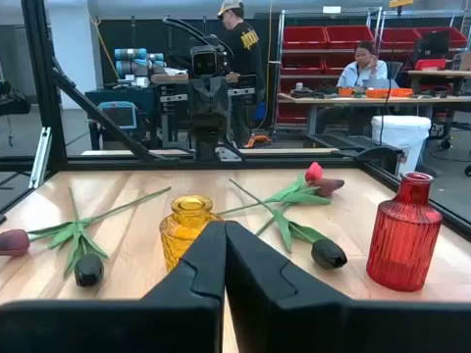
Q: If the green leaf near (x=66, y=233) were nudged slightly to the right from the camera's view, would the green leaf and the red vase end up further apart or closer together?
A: closer together
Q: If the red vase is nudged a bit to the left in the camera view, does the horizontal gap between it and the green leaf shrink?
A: yes
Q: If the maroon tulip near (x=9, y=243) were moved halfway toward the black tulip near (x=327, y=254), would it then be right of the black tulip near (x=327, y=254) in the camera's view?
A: no
